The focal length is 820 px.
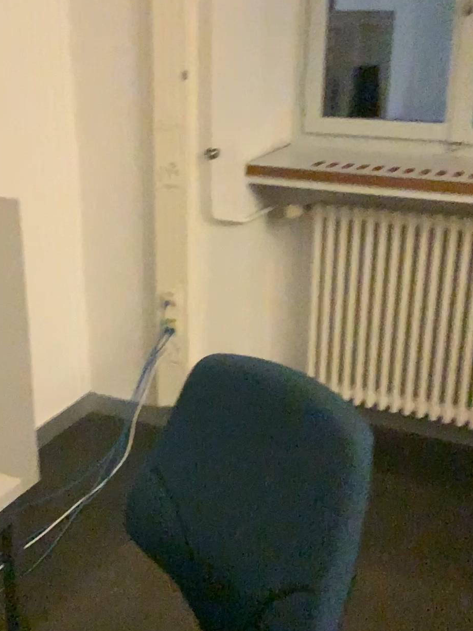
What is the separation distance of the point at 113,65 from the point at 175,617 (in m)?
1.74

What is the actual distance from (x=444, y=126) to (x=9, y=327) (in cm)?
162

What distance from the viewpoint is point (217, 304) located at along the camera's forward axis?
2868mm

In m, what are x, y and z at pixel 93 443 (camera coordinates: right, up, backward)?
(-0.51, -0.46, -2.93)

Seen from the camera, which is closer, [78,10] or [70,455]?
[78,10]

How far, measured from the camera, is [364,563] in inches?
92.6

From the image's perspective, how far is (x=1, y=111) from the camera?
2531 millimetres

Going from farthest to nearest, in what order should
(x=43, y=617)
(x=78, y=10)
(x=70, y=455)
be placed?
(x=70, y=455) → (x=78, y=10) → (x=43, y=617)

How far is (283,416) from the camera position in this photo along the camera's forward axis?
3.69 ft

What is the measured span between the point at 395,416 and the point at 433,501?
43 cm

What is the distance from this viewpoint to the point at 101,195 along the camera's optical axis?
2869mm

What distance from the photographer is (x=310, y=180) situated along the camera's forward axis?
8.98 ft

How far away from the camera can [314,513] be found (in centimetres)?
105

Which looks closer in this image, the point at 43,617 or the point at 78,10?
the point at 43,617

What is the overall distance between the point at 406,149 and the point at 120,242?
105cm

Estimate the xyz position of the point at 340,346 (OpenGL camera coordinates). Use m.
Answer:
(0.38, -0.11, -3.01)

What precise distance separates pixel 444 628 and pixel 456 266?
119 cm

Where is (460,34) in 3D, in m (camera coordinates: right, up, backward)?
(0.75, 0.94, -2.74)

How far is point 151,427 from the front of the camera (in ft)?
9.49

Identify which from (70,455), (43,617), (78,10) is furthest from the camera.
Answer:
(70,455)

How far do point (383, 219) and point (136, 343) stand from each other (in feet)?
3.33

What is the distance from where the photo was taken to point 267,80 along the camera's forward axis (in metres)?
2.87
